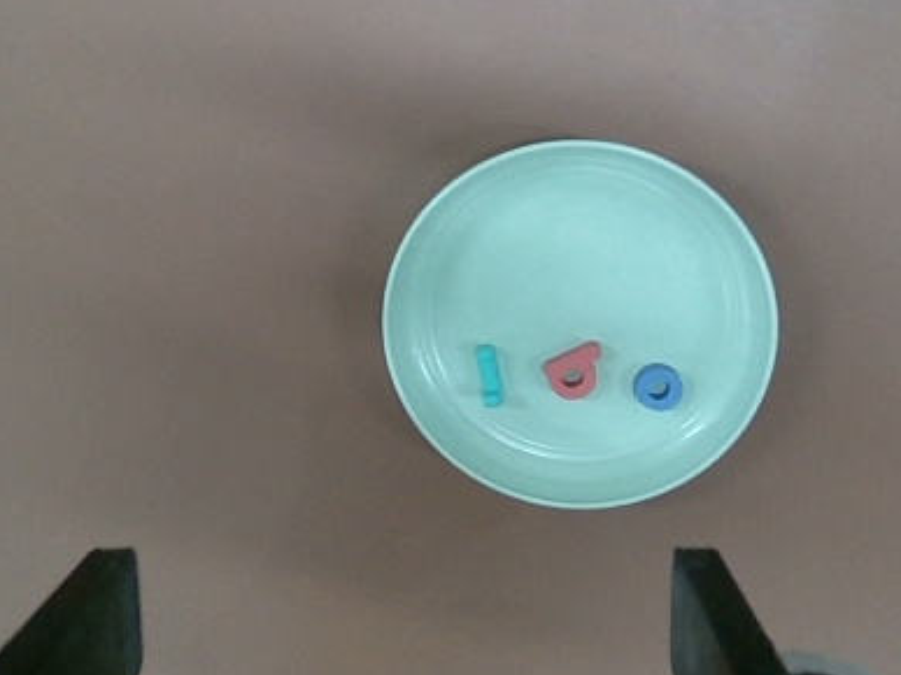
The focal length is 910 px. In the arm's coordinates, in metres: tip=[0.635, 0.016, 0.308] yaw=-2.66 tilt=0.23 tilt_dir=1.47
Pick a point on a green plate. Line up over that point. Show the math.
Green plate: at (555, 250)
Spot straight below the gripper: (521, 182)
Error right in the picture: about 0.016 m
Error up in the picture: about -0.038 m
Picture right, in the arm's axes = (cos(yaw), sin(yaw)) = (cos(-2.66), sin(-2.66)) = (-0.886, -0.463)
Picture up, in the arm's axes = (-sin(yaw), cos(yaw)) = (0.463, -0.886)
Move = error right * picture right + error up * picture up = 0.016 * (-0.886, -0.463) + (-0.038) * (0.463, -0.886) = (-0.032, 0.026) m
Target = tip + move = (0.635, 0.016) + (-0.032, 0.026) = (0.603, 0.042) m
Length of the move = sqrt((-0.032)^2 + 0.026^2) = 0.041 m
Lined up before moving (within 0.02 m)? 0.041 >= 0.02, so no
